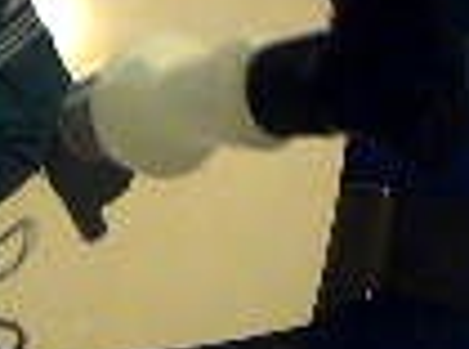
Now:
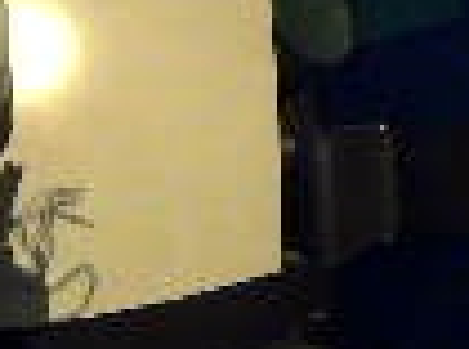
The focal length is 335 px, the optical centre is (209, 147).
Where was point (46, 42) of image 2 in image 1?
hidden
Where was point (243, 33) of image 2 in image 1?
hidden
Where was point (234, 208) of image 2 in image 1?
[293, 268]
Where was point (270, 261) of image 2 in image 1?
[305, 316]
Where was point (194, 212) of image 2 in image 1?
[264, 270]
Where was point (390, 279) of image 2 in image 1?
[360, 332]
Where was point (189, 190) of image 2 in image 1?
[265, 250]
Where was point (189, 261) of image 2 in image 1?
[251, 311]
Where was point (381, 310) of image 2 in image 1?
out of view
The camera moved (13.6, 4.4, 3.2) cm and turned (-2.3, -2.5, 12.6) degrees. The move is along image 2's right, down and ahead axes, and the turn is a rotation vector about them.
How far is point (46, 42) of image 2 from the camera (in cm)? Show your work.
Same point in image 1: hidden, so can't triangulate
Depth ≈ 30.4 cm
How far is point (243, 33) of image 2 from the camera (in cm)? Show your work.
Same point in image 1: hidden, so can't triangulate
Depth ≈ 43.3 cm
